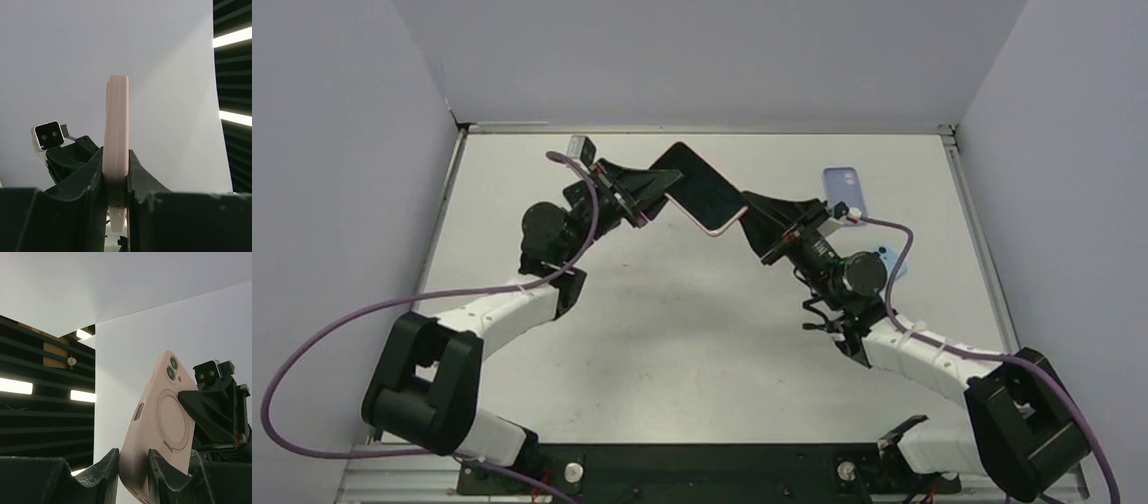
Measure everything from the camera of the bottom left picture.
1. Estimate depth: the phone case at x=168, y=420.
about 178 millimetres
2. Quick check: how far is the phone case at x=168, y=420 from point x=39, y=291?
about 749 millimetres
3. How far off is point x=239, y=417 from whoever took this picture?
about 250 millimetres
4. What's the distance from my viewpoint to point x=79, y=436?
about 2960 millimetres
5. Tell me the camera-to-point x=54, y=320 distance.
about 947 millimetres
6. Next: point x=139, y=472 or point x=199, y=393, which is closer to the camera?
point x=139, y=472
